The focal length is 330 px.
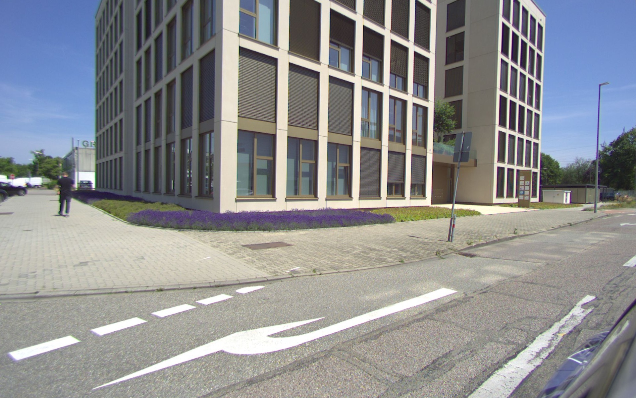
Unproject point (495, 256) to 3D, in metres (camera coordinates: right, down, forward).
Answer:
(4.84, 1.57, 8.76)

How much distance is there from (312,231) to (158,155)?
15824mm

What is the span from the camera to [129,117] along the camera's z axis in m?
30.1

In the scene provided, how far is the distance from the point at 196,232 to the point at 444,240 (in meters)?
7.90

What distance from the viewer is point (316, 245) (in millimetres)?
9121

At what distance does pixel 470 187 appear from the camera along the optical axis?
34.5 meters

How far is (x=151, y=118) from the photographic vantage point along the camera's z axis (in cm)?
2241

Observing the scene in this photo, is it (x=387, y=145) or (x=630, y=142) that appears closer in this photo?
(x=387, y=145)

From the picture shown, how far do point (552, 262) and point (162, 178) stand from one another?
19918 millimetres

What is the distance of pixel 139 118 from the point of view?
25817mm

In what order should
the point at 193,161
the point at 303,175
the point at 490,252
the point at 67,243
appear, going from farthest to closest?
the point at 303,175, the point at 193,161, the point at 490,252, the point at 67,243

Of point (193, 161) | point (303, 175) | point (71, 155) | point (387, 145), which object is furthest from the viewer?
point (71, 155)

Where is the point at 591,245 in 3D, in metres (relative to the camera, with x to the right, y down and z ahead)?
(8.48, 1.49, 10.02)

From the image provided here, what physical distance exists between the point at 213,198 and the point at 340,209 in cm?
651

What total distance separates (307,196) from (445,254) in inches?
374

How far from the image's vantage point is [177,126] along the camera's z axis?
723 inches

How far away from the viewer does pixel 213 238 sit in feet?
31.1

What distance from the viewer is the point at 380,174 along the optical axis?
2120 centimetres

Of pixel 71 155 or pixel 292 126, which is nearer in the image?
pixel 292 126

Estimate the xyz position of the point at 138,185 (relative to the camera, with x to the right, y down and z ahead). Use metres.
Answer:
(-13.88, -0.73, 26.08)

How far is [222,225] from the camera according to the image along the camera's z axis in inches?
424

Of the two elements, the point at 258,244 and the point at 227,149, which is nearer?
the point at 258,244

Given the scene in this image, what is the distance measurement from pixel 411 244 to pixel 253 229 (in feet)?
16.7
